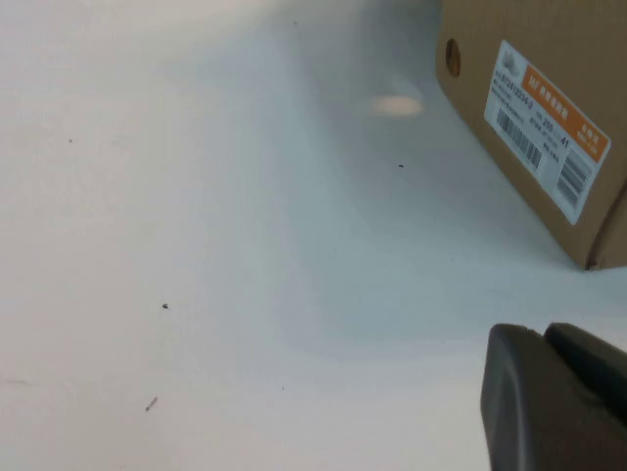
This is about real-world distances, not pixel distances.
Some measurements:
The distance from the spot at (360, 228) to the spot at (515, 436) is 24.7 centimeters.
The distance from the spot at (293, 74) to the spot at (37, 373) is 28.7 centimeters.
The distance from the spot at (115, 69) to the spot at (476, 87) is 25.5 centimeters.
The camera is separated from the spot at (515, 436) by 7.4 centimeters.
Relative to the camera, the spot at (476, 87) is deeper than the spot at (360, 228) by 6.0 centimeters.
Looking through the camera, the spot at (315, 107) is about 41.0 centimeters away.
